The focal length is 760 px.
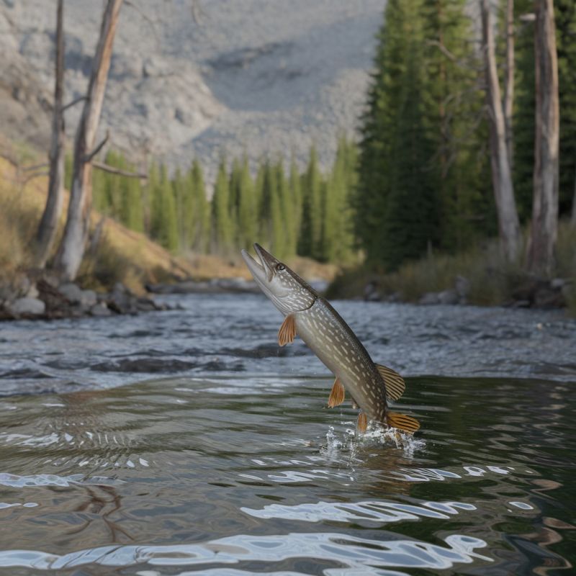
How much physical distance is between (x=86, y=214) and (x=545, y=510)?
15.4 meters

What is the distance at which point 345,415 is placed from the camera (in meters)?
5.12

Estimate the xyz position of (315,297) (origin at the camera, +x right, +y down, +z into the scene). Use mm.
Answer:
(128, 43, 3619)

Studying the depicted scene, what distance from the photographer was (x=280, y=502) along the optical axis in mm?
2967

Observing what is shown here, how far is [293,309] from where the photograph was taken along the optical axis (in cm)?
362

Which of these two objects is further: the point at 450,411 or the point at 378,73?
the point at 378,73

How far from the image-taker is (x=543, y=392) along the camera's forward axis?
6.01 metres

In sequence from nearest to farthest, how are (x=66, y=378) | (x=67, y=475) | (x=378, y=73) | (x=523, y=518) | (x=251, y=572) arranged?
(x=251, y=572) < (x=523, y=518) < (x=67, y=475) < (x=66, y=378) < (x=378, y=73)

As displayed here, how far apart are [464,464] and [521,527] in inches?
36.8

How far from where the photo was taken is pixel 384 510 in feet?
9.45

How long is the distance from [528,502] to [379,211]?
29942mm

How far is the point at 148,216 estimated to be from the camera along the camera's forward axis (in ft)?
252

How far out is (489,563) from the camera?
237 cm

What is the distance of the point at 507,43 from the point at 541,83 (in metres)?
7.63

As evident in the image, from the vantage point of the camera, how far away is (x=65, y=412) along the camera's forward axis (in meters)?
4.92

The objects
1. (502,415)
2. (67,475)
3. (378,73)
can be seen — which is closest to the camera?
(67,475)

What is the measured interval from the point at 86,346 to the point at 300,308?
6281mm

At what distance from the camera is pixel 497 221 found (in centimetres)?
2528

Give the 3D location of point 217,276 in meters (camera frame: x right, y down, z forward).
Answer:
(-5.18, -0.81, 55.53)

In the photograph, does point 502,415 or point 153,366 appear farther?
point 153,366

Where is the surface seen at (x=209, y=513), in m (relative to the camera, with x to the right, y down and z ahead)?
(-0.29, 0.83, 2.82)

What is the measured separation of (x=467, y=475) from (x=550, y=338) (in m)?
6.72

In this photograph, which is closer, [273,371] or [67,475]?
[67,475]
